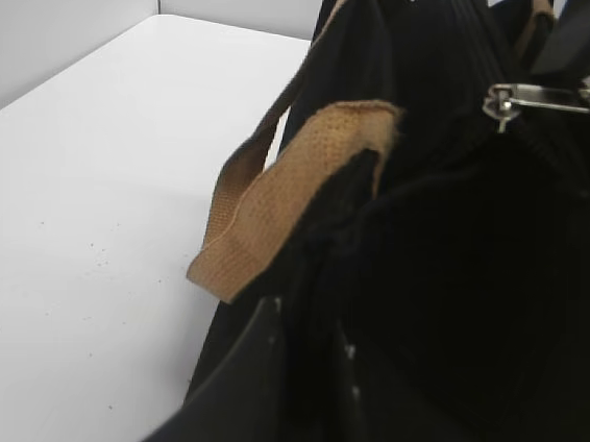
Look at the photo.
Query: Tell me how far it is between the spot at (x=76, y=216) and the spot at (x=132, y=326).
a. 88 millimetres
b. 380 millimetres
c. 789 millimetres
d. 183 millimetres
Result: a.
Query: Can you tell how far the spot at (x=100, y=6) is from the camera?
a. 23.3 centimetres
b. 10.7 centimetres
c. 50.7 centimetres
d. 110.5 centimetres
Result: c.
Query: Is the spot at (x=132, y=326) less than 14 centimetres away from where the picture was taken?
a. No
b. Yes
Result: a.
